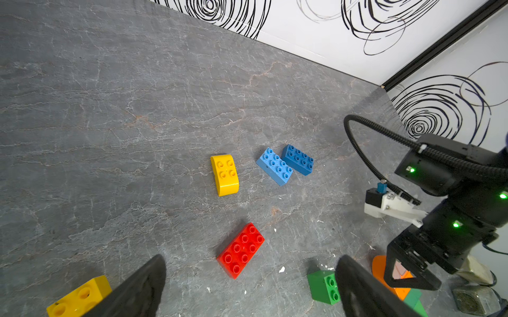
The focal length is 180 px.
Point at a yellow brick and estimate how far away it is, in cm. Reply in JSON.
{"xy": [223, 163], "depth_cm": 27.8}
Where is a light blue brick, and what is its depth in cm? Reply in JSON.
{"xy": [276, 167], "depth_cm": 31.9}
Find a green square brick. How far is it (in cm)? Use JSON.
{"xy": [321, 279], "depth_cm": 25.6}
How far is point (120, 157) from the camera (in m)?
0.240
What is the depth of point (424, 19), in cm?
55.8
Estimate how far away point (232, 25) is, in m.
0.482
